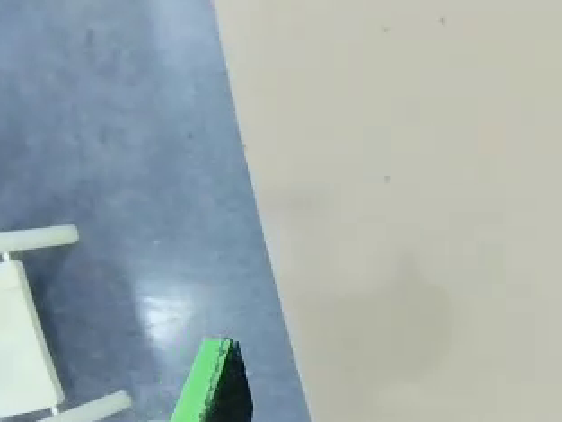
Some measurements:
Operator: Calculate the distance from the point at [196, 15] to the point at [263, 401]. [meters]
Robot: 0.81
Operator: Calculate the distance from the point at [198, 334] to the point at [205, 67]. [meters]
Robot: 0.55
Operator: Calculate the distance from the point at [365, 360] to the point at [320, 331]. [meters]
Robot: 0.03
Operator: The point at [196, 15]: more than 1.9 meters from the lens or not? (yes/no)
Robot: No
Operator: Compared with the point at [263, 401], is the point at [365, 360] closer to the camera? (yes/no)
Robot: Yes
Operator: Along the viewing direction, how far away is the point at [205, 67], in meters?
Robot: 1.33
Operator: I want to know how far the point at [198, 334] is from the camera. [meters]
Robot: 1.34
